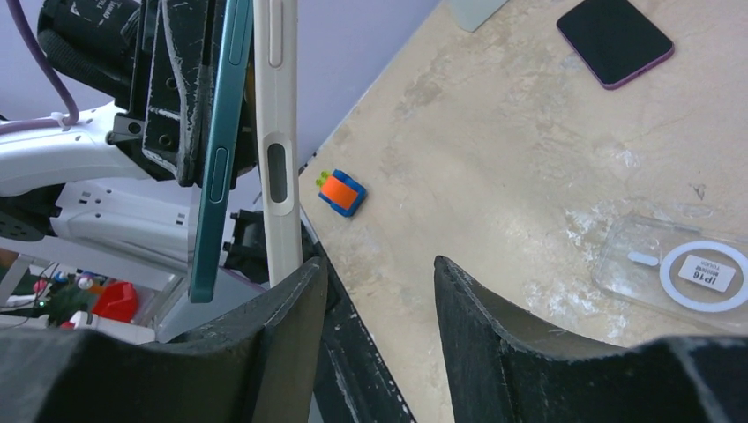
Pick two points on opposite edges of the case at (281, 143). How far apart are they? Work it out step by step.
Actual size ≈ 1.2 cm
Opposite edges: (257, 143), (296, 143)
Size in the image = 296 - 257 = 39 px
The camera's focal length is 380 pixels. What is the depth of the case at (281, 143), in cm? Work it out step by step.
Depth = focal length × actual size / size in the image = 380 × 1.2 / 39 = 11.7 cm
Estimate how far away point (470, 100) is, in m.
0.552
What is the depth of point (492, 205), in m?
0.454
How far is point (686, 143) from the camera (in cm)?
34.6
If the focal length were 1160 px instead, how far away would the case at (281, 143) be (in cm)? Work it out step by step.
Depth = focal length × actual size / size in the image = 1160 × 1.2 / 39 = 35.7 cm
